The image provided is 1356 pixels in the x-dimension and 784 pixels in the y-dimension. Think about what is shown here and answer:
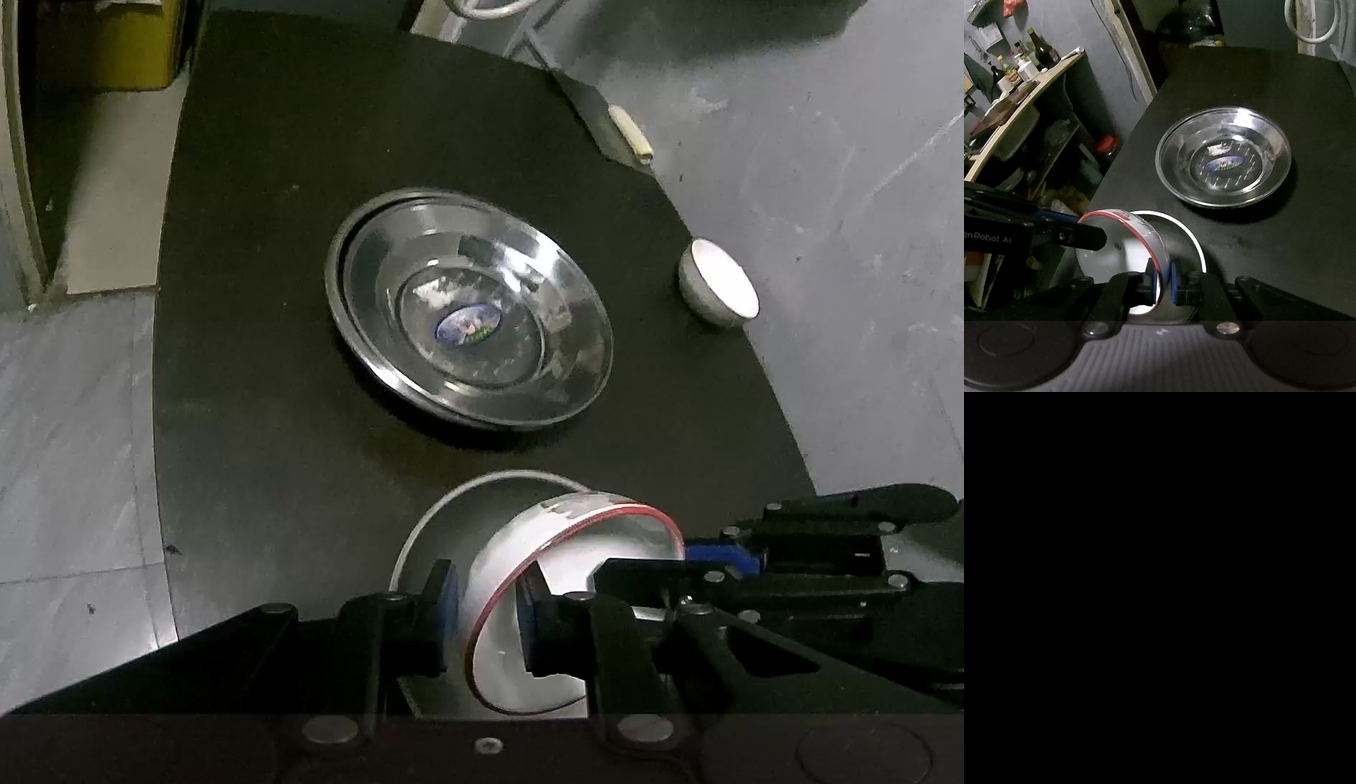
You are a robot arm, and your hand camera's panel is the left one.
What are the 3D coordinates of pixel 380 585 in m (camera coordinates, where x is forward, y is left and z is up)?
(0.212, 0.043, -0.080)

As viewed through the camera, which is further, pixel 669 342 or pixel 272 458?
pixel 669 342

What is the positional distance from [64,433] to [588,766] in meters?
1.067

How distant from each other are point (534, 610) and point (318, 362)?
0.585 feet

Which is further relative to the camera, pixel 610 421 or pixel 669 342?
pixel 669 342

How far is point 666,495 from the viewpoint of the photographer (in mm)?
315

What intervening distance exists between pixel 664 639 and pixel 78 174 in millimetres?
1550

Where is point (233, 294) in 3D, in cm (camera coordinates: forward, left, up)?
(25.1, 12.6, 5.1)

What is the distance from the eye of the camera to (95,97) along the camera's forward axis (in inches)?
45.35

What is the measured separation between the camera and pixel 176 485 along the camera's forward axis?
0.635 feet

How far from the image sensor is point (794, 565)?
173mm

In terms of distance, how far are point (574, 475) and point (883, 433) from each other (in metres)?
0.290

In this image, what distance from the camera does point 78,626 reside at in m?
0.634

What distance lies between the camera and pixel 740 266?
1.565 ft

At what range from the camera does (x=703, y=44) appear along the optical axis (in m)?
0.466

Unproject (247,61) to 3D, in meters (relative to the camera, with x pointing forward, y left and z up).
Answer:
(0.359, 0.195, 0.280)

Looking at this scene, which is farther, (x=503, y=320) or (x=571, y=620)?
(x=503, y=320)

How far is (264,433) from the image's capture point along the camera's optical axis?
0.224 metres

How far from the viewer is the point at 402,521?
232 millimetres

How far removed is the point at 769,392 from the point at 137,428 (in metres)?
0.989

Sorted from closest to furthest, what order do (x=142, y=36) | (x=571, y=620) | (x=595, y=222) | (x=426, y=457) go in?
(x=571, y=620)
(x=426, y=457)
(x=595, y=222)
(x=142, y=36)

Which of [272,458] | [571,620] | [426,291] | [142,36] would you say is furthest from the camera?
[142,36]

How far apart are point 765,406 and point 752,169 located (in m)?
0.234
